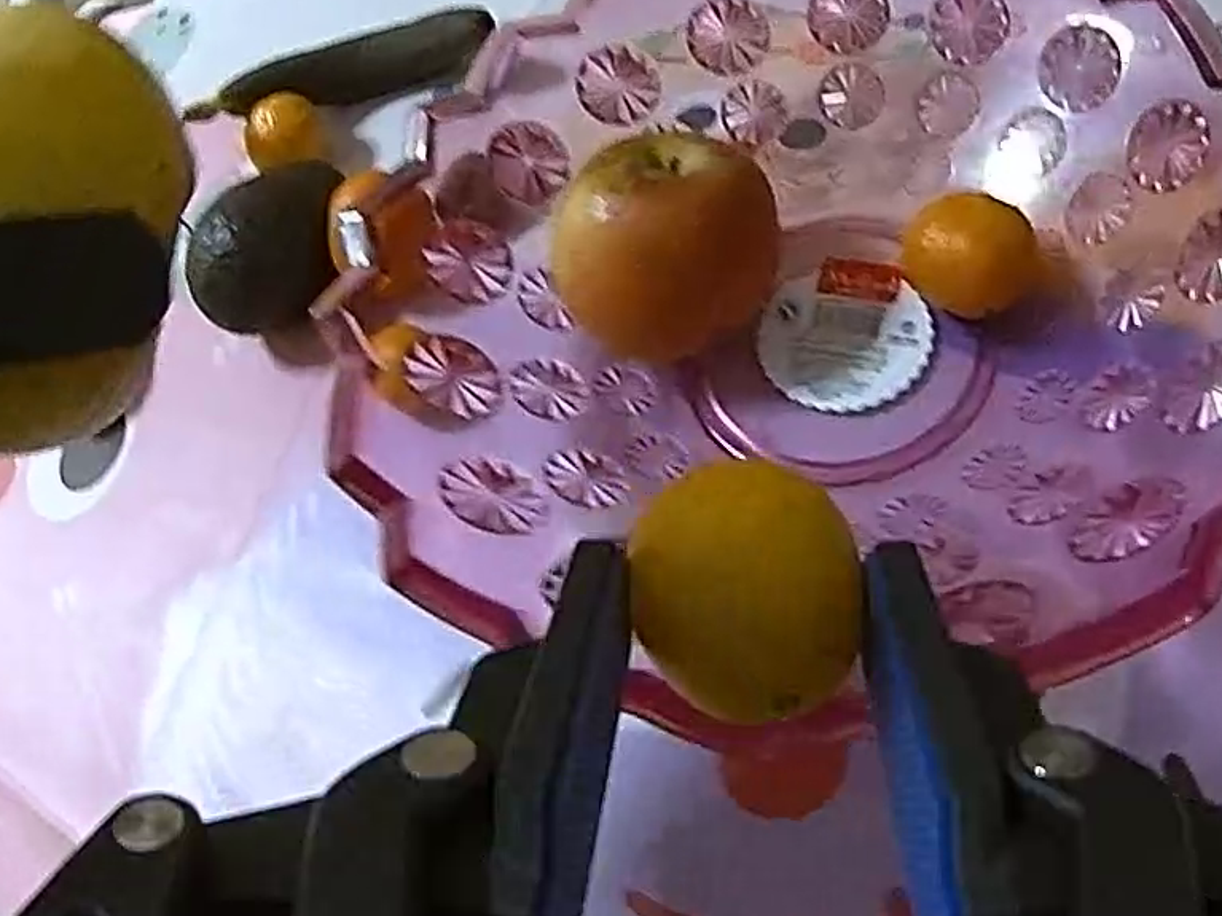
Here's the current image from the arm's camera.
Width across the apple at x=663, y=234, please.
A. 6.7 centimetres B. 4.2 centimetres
A
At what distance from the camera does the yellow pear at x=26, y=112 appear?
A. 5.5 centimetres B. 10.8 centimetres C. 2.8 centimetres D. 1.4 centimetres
B
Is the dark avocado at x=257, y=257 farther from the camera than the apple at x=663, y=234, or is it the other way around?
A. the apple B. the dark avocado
B
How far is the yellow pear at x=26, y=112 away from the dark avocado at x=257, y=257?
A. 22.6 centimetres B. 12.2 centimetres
A
